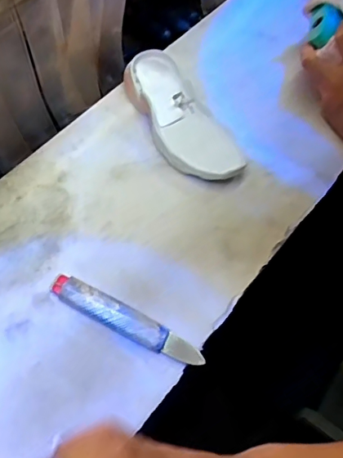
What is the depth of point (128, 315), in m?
0.480
